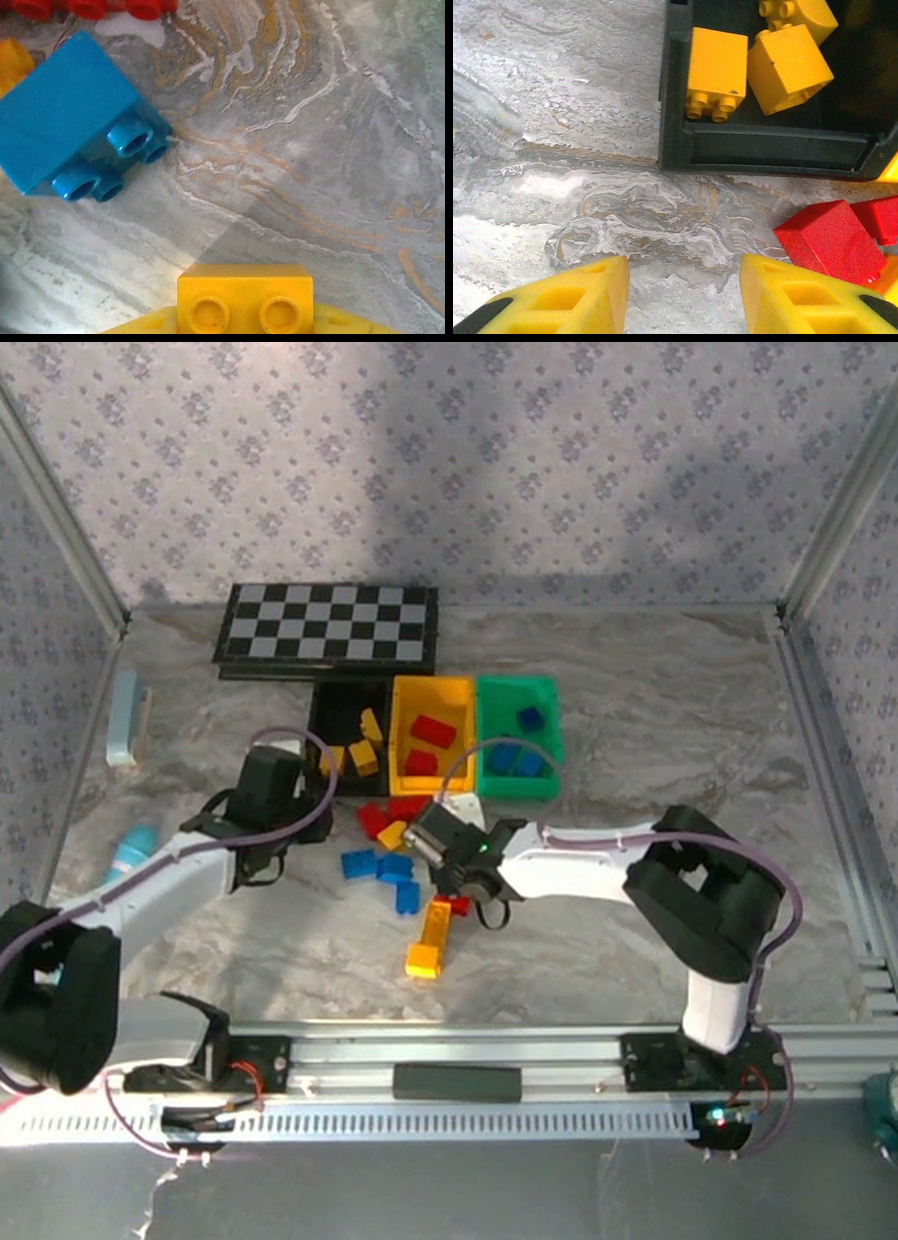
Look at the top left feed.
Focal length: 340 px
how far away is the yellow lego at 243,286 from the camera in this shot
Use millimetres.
about 75 mm
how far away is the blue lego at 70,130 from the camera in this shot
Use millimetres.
about 69 mm
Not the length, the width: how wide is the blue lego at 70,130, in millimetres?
about 32 mm
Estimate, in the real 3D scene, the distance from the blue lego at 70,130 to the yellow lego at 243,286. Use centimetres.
about 4.9 cm
